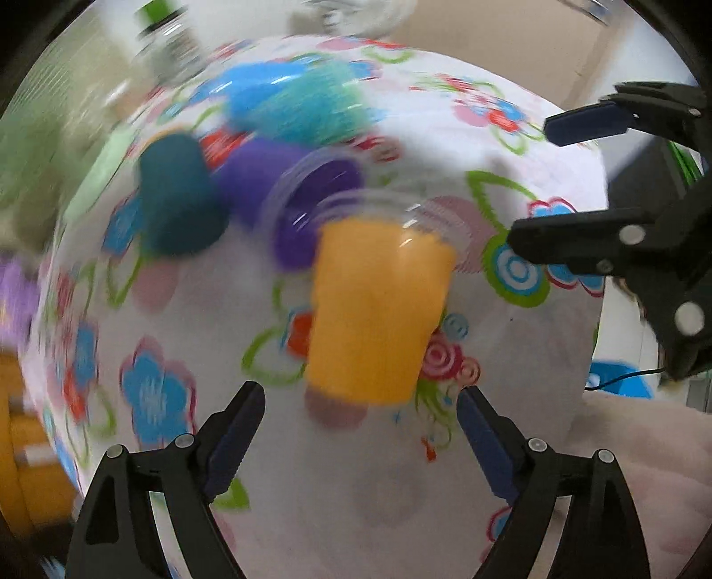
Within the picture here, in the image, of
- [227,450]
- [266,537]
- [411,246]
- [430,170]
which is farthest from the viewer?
[430,170]

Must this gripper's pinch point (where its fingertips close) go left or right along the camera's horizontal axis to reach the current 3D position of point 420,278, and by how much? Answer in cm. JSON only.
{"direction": "right", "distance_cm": 2.4}

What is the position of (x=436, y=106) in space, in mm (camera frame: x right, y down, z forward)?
(76, -198, 205)

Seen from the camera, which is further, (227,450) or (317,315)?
(317,315)

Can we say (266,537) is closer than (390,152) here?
Yes

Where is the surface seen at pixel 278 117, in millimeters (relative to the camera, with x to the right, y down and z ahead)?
(-52, -126, 142)

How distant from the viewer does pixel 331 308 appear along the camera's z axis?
0.11 meters

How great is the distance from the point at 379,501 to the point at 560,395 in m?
0.14

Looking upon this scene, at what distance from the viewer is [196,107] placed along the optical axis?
0.23 m

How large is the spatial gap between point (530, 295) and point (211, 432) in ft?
0.64

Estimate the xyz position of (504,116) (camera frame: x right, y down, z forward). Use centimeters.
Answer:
(15.2, -20.2, 20.2)

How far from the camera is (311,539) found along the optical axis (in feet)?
0.44

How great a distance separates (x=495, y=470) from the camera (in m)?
0.07

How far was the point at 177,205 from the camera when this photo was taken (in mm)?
136

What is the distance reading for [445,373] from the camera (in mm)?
155

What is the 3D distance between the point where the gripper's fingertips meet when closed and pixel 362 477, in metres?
0.07

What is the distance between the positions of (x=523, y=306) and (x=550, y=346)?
35 mm

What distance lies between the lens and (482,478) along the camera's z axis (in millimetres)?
138

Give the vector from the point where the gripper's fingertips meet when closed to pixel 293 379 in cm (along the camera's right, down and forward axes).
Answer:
(-3.9, 0.7, 2.8)

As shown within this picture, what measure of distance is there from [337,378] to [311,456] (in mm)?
76

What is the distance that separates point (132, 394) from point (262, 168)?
0.20 m

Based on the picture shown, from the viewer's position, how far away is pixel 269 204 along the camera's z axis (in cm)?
10.7

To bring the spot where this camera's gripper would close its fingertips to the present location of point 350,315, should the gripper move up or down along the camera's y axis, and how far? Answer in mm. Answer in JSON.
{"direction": "up", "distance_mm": 33}

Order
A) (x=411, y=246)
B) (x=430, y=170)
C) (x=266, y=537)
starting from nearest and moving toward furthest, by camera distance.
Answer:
(x=411, y=246)
(x=266, y=537)
(x=430, y=170)

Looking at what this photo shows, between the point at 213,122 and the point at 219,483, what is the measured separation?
322 mm

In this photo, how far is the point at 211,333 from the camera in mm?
167
